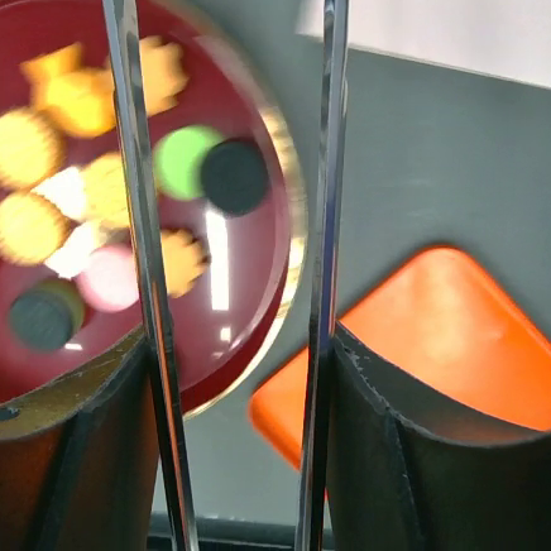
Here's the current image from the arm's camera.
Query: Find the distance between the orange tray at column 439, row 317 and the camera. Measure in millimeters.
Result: ~323 mm
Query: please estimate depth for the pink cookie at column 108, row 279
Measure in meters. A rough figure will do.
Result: ~0.33 m
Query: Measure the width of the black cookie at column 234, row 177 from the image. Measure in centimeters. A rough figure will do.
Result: ~4 cm
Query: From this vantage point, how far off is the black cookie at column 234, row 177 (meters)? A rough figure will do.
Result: ~0.30 m
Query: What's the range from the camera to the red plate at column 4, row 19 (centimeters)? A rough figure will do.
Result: ~30 cm
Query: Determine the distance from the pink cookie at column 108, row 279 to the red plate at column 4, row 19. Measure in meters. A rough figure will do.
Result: ~0.17 m
